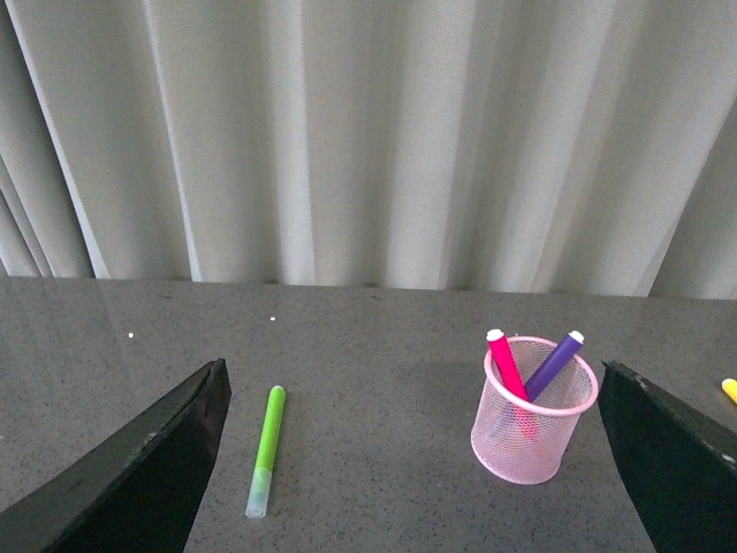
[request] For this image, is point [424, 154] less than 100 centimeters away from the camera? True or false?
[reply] True
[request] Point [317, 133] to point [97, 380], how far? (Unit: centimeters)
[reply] 35.8 centimeters
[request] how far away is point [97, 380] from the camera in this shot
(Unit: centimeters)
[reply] 47.7 centimeters
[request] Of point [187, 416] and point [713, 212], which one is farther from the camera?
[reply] Point [713, 212]
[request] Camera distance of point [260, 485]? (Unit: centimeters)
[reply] 36.8 centimeters
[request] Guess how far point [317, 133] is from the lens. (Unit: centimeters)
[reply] 52.7 centimeters
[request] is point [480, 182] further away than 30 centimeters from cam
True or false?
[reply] True
